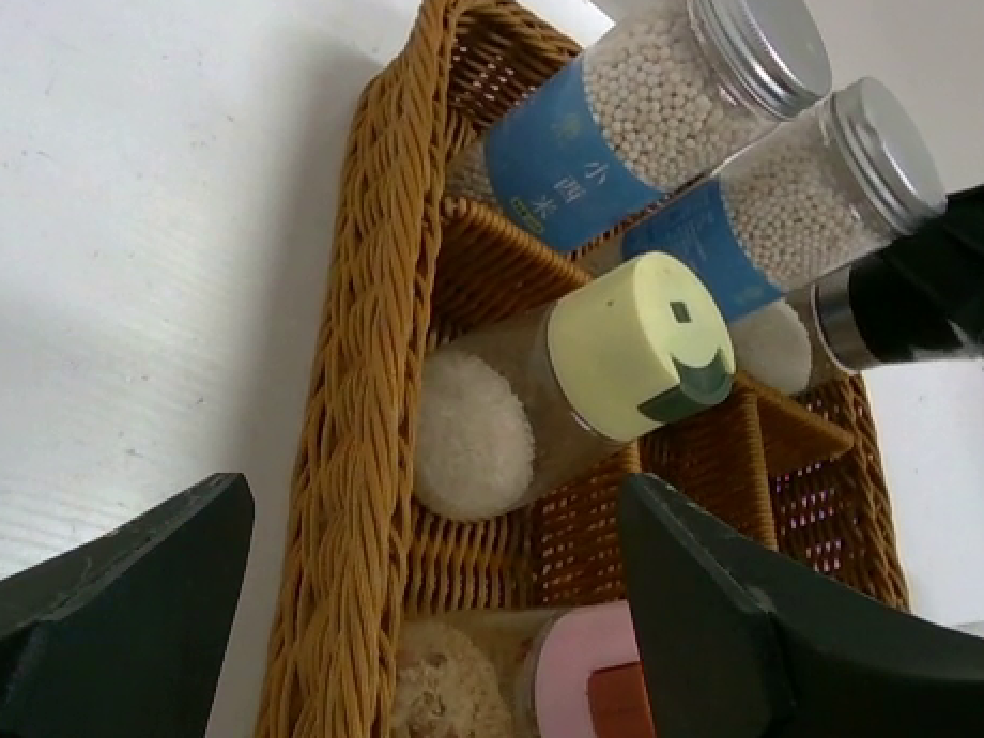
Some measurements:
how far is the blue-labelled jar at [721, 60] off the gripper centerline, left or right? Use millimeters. It comes to 84 mm to the right.
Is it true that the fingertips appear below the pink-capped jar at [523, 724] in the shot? No.
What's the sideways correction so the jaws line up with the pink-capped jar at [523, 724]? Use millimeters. Looks like 20 mm to the right.
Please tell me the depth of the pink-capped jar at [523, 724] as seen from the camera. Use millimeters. Maybe 192 mm.
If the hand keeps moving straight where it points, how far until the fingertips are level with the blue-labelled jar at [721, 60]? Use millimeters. About 153 mm along the axis.
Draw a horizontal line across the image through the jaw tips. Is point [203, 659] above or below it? Point [203, 659] appears below the jaw tips in the image.
